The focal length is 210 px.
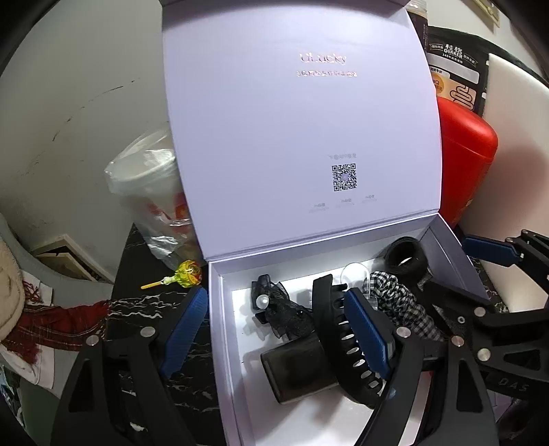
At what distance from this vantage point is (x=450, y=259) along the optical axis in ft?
0.499

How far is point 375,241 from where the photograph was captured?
177 millimetres

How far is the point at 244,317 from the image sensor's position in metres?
0.180

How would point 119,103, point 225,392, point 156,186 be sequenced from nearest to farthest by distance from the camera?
point 225,392
point 156,186
point 119,103

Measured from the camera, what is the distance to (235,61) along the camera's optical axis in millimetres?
104

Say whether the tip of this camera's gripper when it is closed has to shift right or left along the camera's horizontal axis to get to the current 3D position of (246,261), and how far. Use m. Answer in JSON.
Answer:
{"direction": "left", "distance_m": 0.021}

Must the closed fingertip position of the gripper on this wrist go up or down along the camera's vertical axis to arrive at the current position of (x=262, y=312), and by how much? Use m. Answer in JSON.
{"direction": "down", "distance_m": 0.030}

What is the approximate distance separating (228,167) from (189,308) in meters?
0.090

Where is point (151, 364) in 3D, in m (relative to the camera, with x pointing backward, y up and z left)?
(-0.053, -0.046, 0.042)

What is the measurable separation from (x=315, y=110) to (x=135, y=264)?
0.268 metres

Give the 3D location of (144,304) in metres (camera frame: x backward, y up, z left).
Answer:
(-0.197, -0.082, 0.146)

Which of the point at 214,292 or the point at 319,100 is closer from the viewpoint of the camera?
the point at 319,100

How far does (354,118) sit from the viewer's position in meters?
0.126

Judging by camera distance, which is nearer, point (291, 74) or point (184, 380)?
point (291, 74)

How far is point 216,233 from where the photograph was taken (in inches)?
5.84

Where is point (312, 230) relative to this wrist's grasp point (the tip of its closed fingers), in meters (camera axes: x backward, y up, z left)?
(-0.025, 0.036, -0.029)

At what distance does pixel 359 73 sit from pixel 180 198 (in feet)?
0.547

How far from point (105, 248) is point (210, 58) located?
650 millimetres

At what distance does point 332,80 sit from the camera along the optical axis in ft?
0.374

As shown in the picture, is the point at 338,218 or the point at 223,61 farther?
the point at 338,218

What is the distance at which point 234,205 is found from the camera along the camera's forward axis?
0.142 m

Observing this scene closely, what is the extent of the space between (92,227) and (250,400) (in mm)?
598

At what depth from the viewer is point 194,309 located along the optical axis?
93 millimetres

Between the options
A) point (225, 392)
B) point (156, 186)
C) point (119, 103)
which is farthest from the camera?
point (119, 103)

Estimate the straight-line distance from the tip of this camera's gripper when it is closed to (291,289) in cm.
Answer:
6.8

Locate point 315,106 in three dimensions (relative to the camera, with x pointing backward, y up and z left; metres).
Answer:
(-0.121, 0.084, -0.028)

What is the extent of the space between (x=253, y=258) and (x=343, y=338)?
0.294 feet
